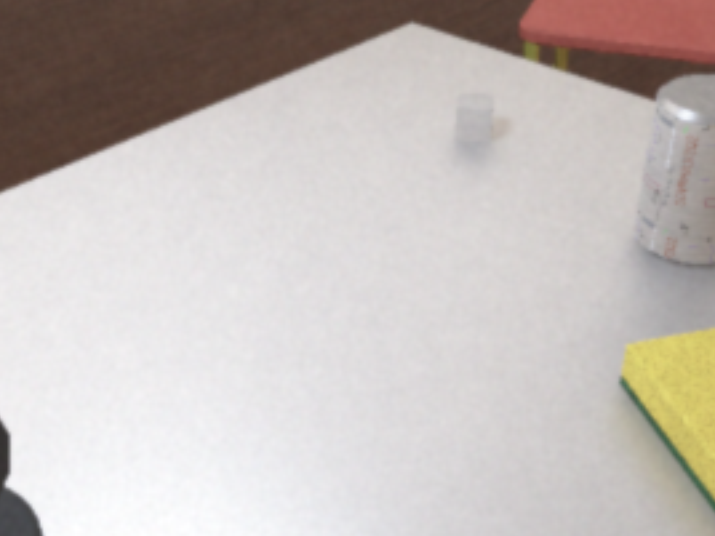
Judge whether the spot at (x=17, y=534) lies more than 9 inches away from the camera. yes
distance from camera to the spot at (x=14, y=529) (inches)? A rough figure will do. 19
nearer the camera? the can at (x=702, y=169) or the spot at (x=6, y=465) spot at (x=6, y=465)
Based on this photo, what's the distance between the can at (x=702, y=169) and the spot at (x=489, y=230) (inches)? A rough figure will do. 6
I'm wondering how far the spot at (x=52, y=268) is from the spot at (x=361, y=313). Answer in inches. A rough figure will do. 9
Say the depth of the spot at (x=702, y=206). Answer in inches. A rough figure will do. 27
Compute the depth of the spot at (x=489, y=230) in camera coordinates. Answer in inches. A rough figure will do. 30
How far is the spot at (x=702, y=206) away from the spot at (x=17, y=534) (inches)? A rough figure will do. 19
